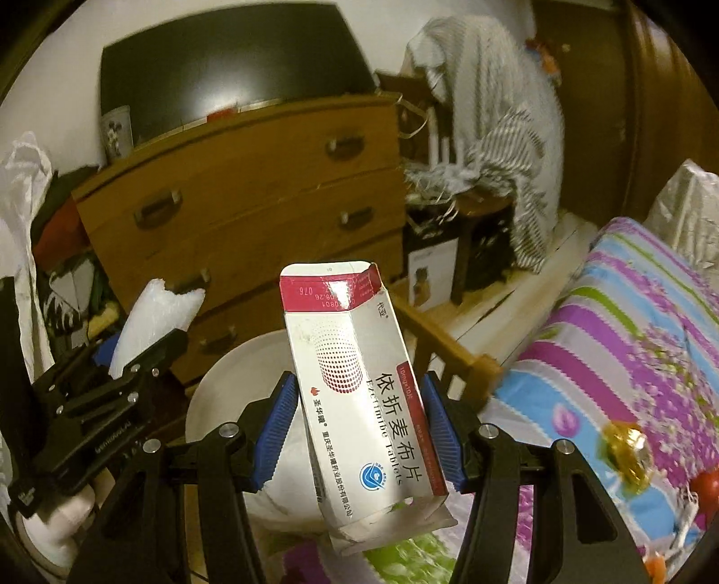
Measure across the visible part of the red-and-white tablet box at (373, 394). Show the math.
Physical size ≈ 4.7 cm
Edge pixels: (304, 414), (416, 382)
Apparent size = √((416 - 304)² + (414 - 382)²) = 116 px
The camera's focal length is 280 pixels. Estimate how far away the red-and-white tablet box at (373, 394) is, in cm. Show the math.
Distance from the camera = focal length × physical size / apparent size = 280 × 4.7 / 116 = 11.3 cm
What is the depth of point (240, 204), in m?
0.510
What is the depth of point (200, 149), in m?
0.397
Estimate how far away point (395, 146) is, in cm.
64.3
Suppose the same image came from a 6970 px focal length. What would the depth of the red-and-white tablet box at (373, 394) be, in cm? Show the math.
Distance from the camera = focal length × physical size / apparent size = 6970 × 4.7 / 116 = 282.4 cm
